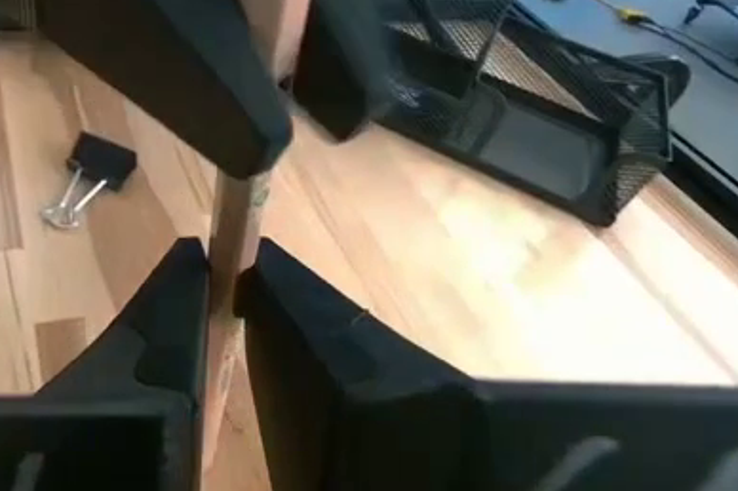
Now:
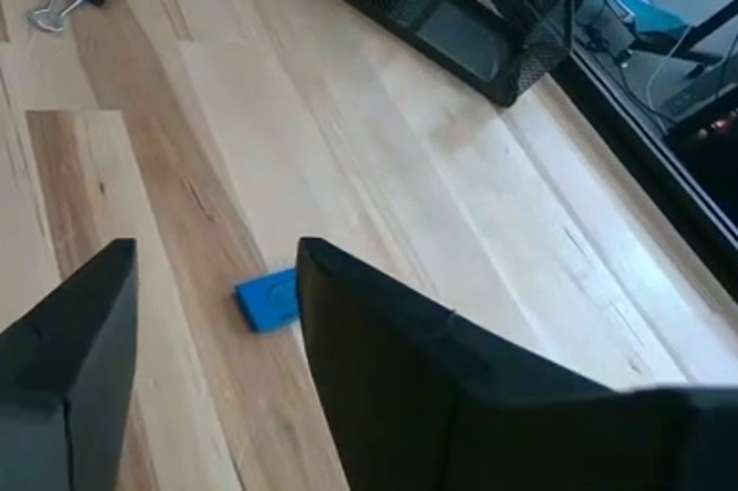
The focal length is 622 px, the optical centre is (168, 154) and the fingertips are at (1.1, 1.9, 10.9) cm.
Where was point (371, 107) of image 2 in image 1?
[433, 257]
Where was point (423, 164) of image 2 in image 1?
[501, 319]
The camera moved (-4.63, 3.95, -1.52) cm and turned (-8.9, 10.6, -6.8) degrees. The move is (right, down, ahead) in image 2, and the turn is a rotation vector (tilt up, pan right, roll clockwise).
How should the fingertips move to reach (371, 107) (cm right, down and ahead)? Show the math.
In image 1: (433, 257)
Lens distortion: small
With the camera's turn undone = (433, 257) rotated by (8.9, -10.6, 6.8) degrees = (295, 178)
Disparity in x = 295 − 371 = -76 px
Pixels from centre = 295 − 168 = 127 px
Depth = (focal length × move right − pixels from centre × move ahead) / disparity = (622 × (-4.63) − 127 × (-1.52)) / (-76) = (-2879.86 − (-193.04)) / (-76) = -2686.82 / (-76) = 35.4 cm
Right of the camera = (x − centre x) × depth / focal length = (371 − 168) × 35.4 / 622 = 11.6 cm
Down from the camera = (y − centre y) × depth / focal length = (107 − 154) × 35.4 / 622 = -2.7 cm
From the fingertips = (right, down, depth) − fingertips = (11.6, -2.7, 35.4) − (1.1, 1.9, 10.9) = (10.5, -4.6, 24.5) cm
Between the fingers? no
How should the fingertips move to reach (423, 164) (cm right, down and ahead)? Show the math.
In image 1: (501, 319)
Lens distortion: small
With the camera's turn undone = (501, 319) rotated by (8.9, -10.6, 6.8) degrees = (344, 238)
Disparity in x = 344 − 423 = -79 px
Pixels from centre = 344 − 168 = 176 px
Depth = (focal length × move right − pixels from centre × move ahead) / disparity = (622 × (-4.63) − 176 × (-1.52)) / (-79) = (-2879.86 − (-267.52)) / (-79) = -2612.34 / (-79) = 33.1 cm
Right of the camera = (x − centre x) × depth / focal length = (423 − 168) × 33.1 / 622 = 13.6 cm
Down from the camera = (y − centre y) × depth / focal length = (164 − 154) × 33.1 / 622 = 0.5 cm
From the fingertips = (right, down, depth) − fingertips = (13.6, 0.5, 33.1) − (1.1, 1.9, 10.9) = (12.5, -1.4, 22.2) cm
Between the fingers? no
